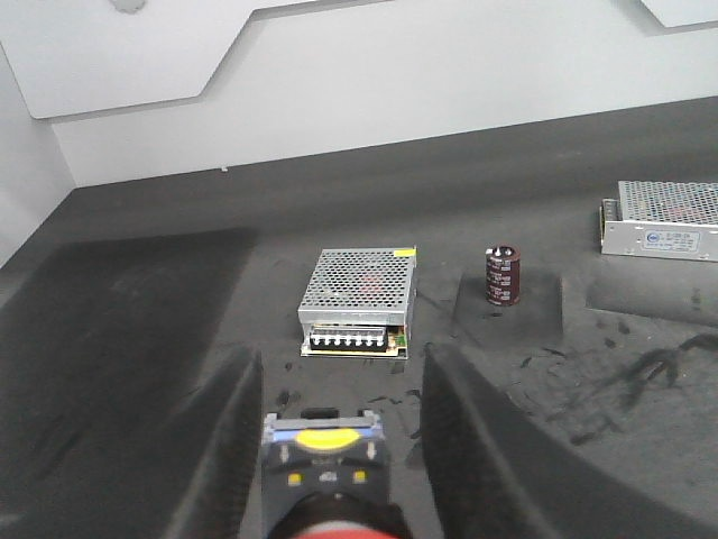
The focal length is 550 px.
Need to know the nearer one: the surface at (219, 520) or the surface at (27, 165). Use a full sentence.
Depth-wise, of the surface at (219, 520) and the surface at (27, 165), the nearer is the surface at (219, 520).

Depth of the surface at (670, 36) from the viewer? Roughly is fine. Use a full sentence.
The surface at (670, 36) lies at roughly 89 cm from the camera.

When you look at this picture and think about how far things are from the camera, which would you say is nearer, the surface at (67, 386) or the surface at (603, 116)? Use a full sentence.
Comparing the surface at (67, 386) with the surface at (603, 116), the nearer to the camera is the surface at (67, 386).

